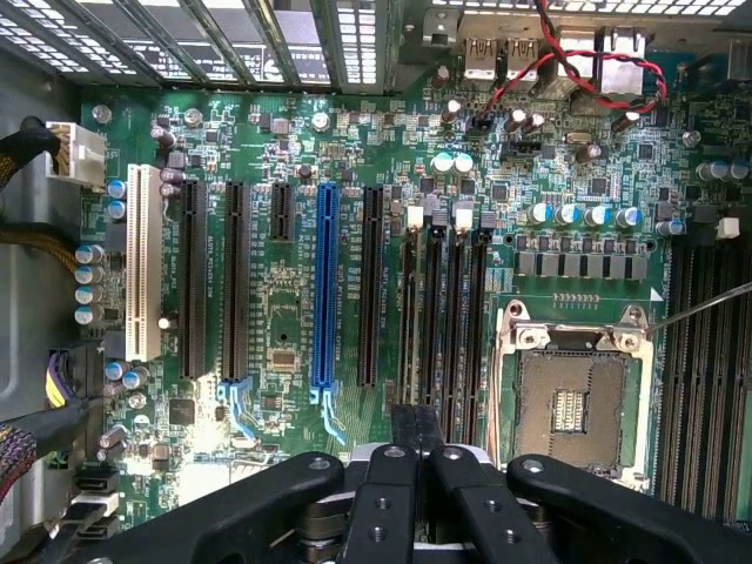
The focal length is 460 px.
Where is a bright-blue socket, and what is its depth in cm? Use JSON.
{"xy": [326, 295], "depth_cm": 20.7}
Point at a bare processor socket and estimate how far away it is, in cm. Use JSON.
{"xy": [572, 401], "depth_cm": 21.5}
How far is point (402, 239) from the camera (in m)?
0.21
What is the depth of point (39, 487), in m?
0.20
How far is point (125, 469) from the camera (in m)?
0.21
